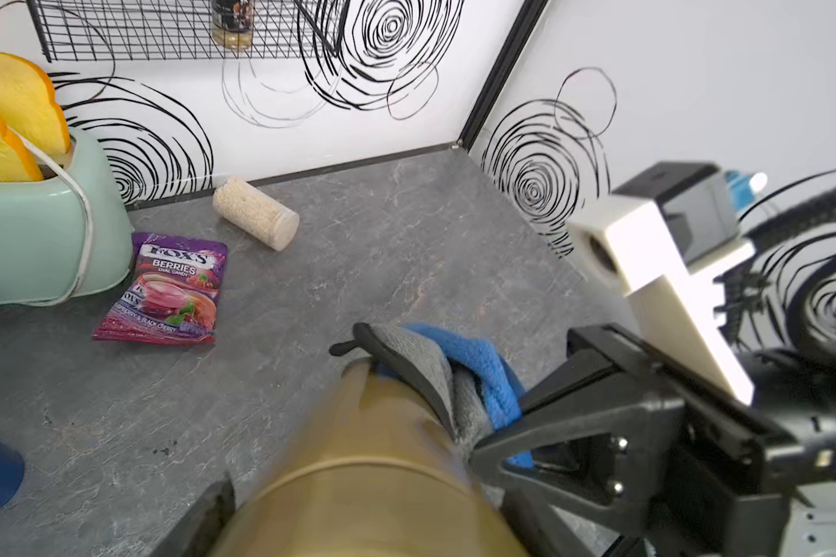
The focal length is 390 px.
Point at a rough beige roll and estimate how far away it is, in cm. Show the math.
Position in the image: (258, 213)
Edge pixels: (218, 189), (293, 236)
Size in pixels = √((293 − 218)² + (236 − 189)²) = 89 px
Actual size ≈ 13.3 cm
Distance = focal length × actual size ÷ size in pixels = 390 × 13.3 ÷ 89 = 58.3 cm
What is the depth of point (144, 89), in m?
0.532
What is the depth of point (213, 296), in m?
0.543
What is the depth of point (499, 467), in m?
0.179
